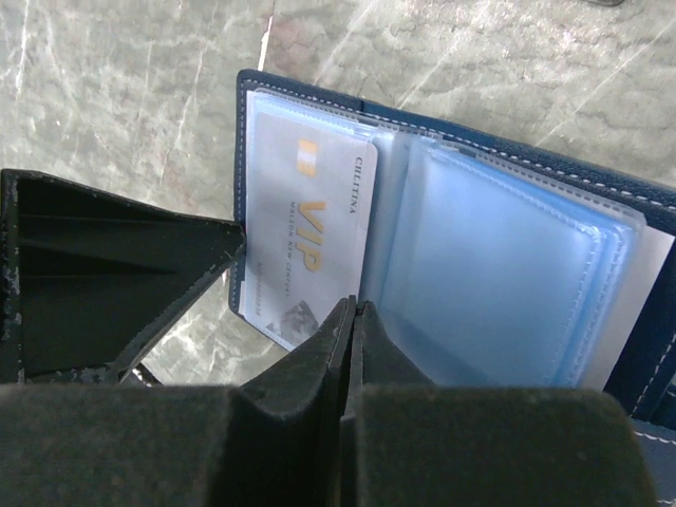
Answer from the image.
**Camera distance of the spot at pixel [638, 260], in inches? Round it.**
4 inches

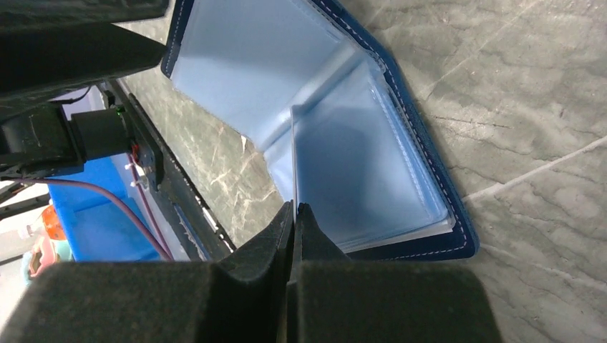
**Camera distance of the spot at pixel [454, 253], in inches? Round it.**
4 inches

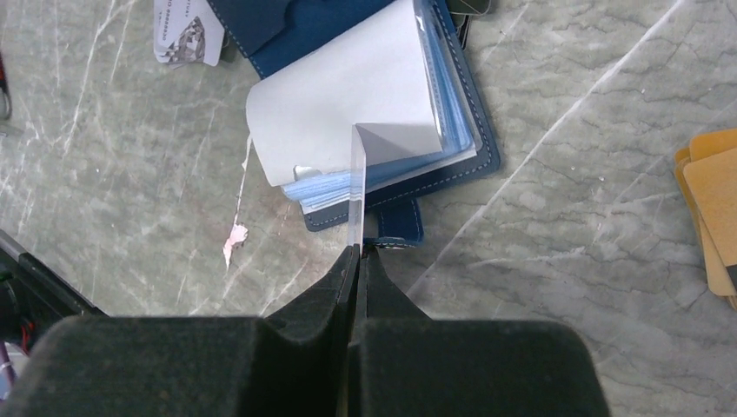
**Camera distance of the spot at pixel [434, 33], in inches? Round it.**
6 inches

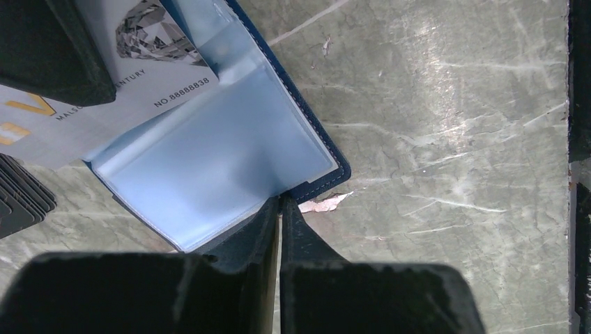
**Camera distance of the spot at pixel [405, 128], in inches? Round it.**
5 inches

